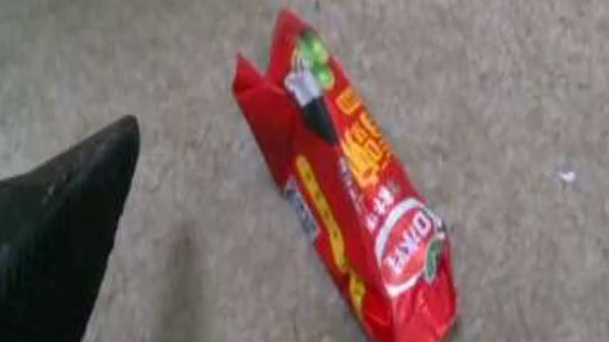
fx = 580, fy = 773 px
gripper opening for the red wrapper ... 3.0 cm
